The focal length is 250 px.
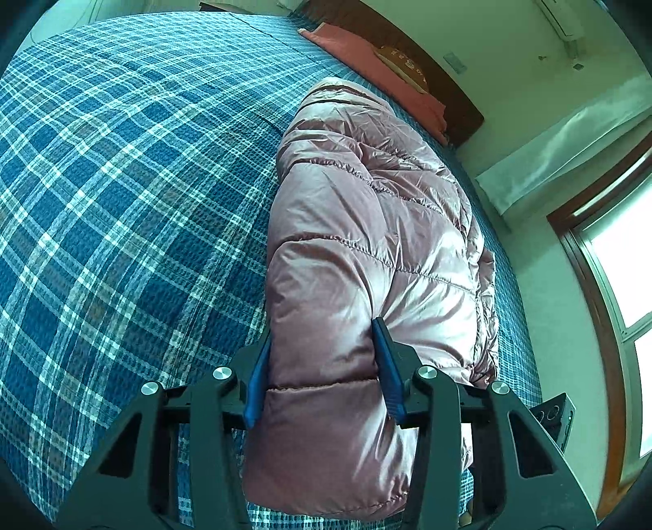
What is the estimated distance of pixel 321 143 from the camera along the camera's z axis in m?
0.172

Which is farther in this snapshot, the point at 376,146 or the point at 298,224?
the point at 376,146

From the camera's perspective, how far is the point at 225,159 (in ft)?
0.624

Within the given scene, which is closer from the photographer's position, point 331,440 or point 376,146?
point 331,440

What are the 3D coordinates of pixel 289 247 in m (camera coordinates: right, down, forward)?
(-0.018, -0.010, 0.126)

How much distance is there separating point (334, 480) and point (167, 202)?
18.2 centimetres

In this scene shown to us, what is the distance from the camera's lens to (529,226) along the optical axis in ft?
2.902

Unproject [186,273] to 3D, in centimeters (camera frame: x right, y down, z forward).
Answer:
(-8.2, 0.3, 13.4)

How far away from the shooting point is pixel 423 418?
0.065m

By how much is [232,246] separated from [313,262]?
7.0 cm

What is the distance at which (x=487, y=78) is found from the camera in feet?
3.950

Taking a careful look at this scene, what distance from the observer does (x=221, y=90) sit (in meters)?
0.231

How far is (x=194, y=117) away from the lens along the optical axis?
186 mm

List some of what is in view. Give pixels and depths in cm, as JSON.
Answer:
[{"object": "blue plaid cover", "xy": [122, 184], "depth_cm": 12.2}, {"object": "red pillow", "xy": [367, 53], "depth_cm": 99.7}]

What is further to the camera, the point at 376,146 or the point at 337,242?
the point at 376,146

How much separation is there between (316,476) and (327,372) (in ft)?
0.154

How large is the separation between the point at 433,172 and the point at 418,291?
0.139 metres

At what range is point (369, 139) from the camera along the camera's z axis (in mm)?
199
